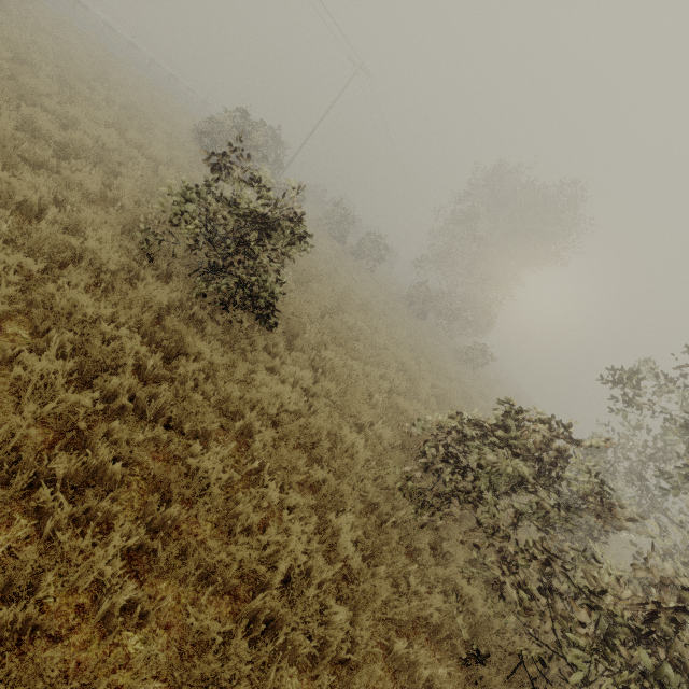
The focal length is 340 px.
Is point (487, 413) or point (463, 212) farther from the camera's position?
point (463, 212)

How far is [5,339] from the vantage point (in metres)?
3.69

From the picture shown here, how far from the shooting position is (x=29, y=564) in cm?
231

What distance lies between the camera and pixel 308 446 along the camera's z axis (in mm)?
5621

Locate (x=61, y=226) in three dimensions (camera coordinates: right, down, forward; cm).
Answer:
(-428, -178, 521)

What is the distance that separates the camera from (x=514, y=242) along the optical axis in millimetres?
26000

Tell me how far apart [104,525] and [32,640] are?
2.74 ft

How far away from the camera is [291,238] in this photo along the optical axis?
6.41 metres

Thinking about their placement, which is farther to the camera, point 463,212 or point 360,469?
point 463,212

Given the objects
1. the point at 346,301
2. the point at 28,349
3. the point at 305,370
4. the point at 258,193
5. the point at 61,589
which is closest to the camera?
the point at 61,589

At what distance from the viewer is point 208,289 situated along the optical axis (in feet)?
18.1

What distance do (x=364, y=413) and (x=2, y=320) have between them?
233 inches

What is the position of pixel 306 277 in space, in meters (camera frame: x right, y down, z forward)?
(-1.29, -2.28, 11.67)

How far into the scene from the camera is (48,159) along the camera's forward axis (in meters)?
6.49

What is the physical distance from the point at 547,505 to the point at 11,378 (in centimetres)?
661

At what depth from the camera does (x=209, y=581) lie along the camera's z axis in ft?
10.6

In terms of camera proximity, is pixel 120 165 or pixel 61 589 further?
pixel 120 165

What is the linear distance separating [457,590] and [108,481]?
5.08 metres

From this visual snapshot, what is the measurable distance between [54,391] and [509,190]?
3016 cm

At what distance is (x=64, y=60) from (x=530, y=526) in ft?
70.7

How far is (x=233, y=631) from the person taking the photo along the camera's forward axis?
2.78 metres

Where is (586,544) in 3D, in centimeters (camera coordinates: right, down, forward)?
(608, 502, 866)

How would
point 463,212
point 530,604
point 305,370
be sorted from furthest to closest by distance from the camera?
point 463,212, point 305,370, point 530,604
